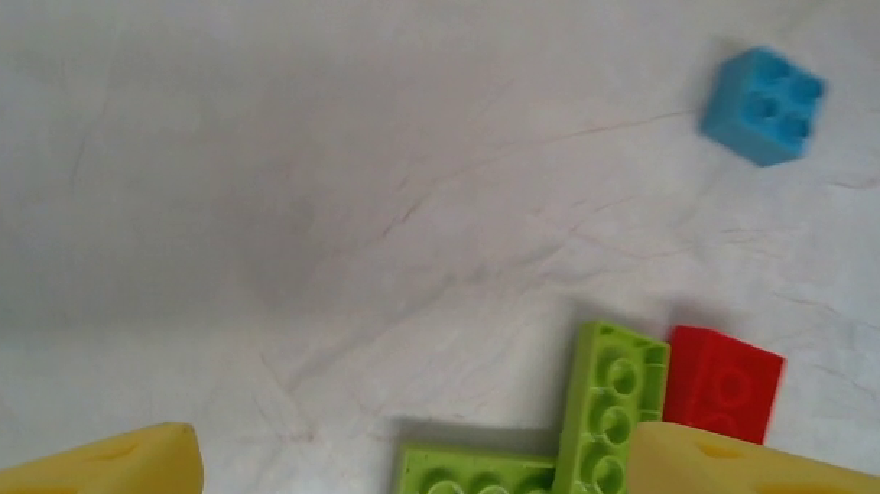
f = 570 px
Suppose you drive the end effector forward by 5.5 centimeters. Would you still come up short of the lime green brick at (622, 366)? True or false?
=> True
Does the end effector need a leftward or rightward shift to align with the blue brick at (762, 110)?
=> Pretty sure it's right.
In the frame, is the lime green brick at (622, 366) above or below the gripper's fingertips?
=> The lime green brick at (622, 366) appears above the gripper's fingertips in the frame.
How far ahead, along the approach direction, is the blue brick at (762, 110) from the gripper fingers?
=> Around 13.4 centimeters to go.
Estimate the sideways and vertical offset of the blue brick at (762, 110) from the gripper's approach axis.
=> The in-plane displacement from the gripper axis to the blue brick at (762, 110) amounts to 12.7 centimeters right and 2.5 centimeters up.
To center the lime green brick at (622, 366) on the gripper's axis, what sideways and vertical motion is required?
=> It's 7.2 centimeters right and 5.1 centimeters down in the gripper's frame.
